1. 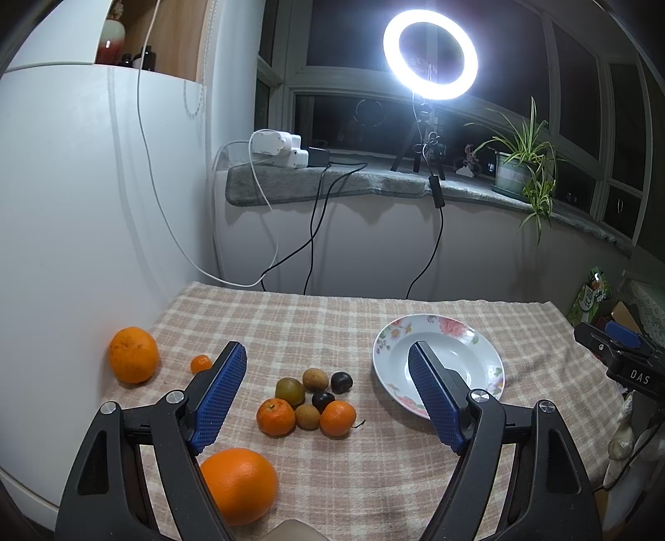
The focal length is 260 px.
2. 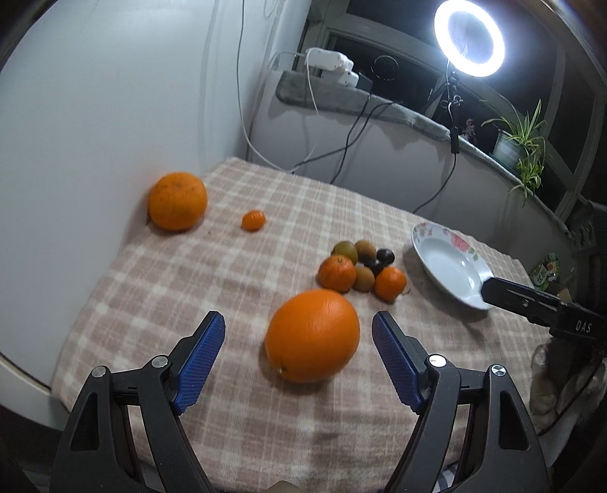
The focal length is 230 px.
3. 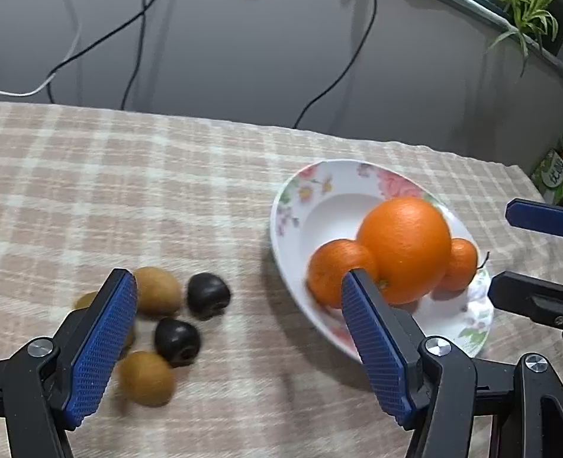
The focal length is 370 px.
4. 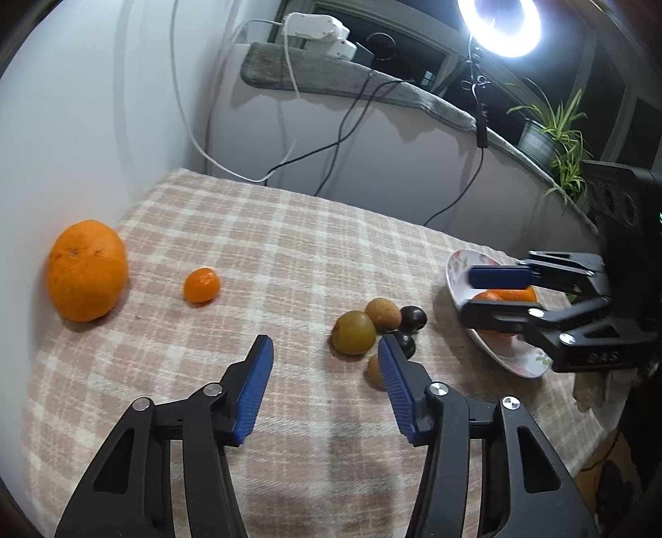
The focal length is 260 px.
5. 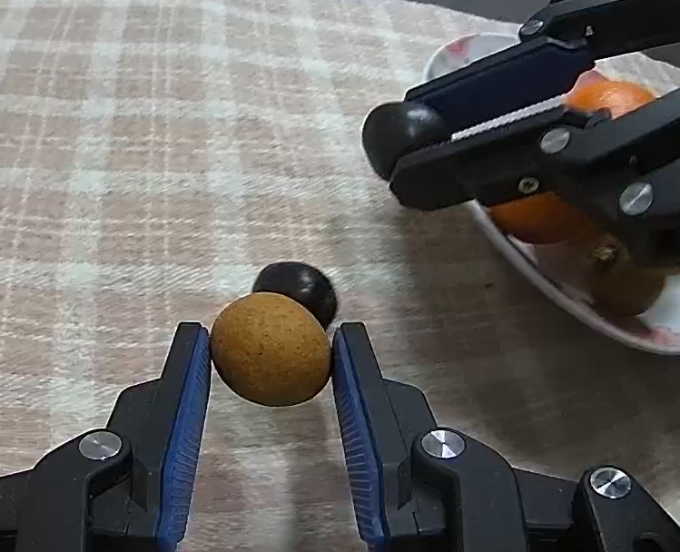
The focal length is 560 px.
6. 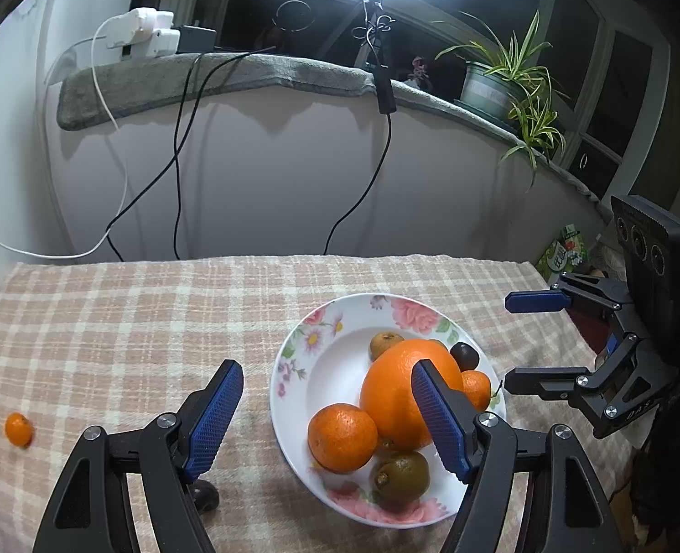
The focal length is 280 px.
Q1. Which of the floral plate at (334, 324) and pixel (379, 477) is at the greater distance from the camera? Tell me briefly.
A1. The floral plate at (334, 324) is further.

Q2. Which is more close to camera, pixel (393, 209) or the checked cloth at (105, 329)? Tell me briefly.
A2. The closer one is the checked cloth at (105, 329).

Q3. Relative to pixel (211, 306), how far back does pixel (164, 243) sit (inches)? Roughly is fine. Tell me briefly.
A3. Just about 7in.

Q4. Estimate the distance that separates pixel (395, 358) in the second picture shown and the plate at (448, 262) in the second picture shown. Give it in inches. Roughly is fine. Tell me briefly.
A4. My estimate is 13in.

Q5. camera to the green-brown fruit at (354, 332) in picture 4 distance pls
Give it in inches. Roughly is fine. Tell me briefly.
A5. Depth: 7in.

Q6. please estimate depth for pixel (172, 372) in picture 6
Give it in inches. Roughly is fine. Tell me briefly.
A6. Close to 7in.

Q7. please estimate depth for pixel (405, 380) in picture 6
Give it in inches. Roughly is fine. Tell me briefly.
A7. It's about 6in away.

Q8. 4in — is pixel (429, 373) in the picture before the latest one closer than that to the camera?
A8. No

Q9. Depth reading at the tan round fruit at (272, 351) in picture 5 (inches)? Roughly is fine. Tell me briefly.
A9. Around 4in.

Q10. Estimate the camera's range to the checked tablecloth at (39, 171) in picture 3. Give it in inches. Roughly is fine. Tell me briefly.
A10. Estimated at 8in.

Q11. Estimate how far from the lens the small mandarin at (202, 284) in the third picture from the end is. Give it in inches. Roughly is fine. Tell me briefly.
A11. 7in or so.

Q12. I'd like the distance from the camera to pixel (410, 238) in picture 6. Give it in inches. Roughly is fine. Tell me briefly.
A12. It's roughly 21in from the lens.

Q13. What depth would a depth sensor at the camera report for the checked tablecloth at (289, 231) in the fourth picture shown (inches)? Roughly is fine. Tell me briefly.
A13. Estimated at 10in.

